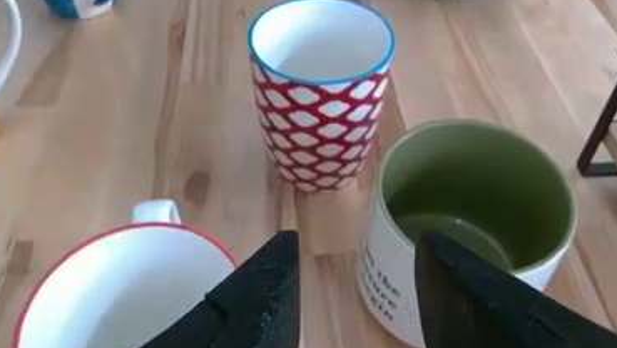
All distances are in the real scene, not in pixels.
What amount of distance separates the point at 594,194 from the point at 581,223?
1.18 inches

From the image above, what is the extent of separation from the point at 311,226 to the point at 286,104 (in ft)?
0.296

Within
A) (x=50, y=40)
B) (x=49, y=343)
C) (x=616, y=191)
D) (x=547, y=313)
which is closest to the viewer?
(x=547, y=313)

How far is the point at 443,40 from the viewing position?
486mm

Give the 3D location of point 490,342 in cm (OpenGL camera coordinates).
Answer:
(2.4, -2.2, -7.2)

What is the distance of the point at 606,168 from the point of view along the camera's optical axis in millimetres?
382

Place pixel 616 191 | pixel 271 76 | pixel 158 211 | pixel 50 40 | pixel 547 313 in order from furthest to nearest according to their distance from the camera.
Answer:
pixel 50 40, pixel 616 191, pixel 271 76, pixel 158 211, pixel 547 313

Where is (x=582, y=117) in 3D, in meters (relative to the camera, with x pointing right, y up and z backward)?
(0.216, 0.044, -0.422)

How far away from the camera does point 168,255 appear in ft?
0.742

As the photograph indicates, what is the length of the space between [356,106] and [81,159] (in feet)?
0.683

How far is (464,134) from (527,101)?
0.176 metres

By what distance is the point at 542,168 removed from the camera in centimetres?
27.4

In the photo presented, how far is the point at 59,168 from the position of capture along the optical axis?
0.379m

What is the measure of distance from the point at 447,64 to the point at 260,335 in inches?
17.09

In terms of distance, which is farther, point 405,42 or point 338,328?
point 405,42

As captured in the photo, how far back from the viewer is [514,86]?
447 millimetres

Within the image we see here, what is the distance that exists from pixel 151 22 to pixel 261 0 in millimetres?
107

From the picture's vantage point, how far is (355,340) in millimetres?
301

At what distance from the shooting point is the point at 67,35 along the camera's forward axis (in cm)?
48.2

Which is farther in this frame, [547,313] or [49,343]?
[49,343]

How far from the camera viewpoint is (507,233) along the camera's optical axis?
0.316 metres

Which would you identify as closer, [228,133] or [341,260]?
[341,260]

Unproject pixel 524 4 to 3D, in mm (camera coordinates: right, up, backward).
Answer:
(213, 168, -529)
